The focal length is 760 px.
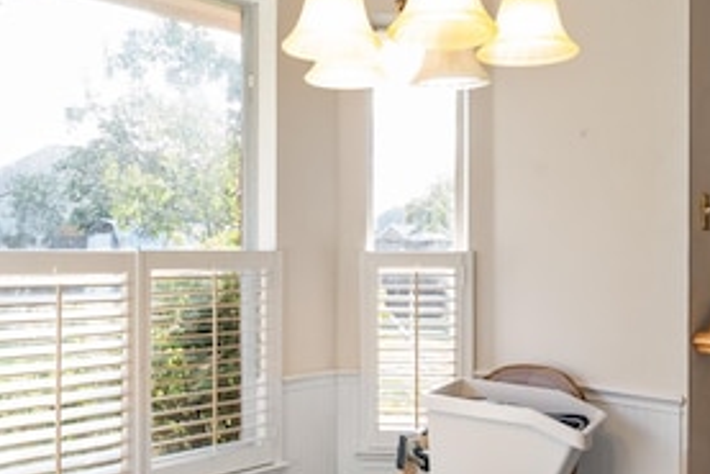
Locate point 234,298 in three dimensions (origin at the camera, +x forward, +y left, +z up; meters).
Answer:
(2.71, 0.44, -0.22)

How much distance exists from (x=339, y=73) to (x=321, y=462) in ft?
6.03

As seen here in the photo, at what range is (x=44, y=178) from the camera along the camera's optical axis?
2.33 meters

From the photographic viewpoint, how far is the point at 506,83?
10.1 ft

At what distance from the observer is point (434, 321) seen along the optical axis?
3017 mm

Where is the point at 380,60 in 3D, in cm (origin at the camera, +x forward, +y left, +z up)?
(161, -5, 37)

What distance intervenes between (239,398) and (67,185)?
3.13 feet

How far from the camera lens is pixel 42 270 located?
2.18 metres

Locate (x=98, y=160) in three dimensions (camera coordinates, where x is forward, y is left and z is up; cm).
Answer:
(247, 84, 25)

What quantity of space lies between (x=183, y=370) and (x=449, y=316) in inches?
42.3

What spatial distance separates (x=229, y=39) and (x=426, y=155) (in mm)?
898

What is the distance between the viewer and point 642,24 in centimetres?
270

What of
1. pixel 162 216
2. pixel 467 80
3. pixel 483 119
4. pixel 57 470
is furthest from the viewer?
pixel 483 119

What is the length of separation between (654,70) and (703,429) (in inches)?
49.0

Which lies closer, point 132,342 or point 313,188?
point 132,342

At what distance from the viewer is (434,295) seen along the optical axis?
3.02 metres

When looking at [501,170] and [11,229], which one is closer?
[11,229]

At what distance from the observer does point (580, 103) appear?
2860mm

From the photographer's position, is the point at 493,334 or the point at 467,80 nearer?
the point at 467,80

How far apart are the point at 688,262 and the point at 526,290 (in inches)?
24.1

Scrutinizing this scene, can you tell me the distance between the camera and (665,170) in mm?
2636

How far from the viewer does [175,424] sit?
8.25ft

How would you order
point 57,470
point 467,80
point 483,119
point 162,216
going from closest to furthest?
point 467,80, point 57,470, point 162,216, point 483,119
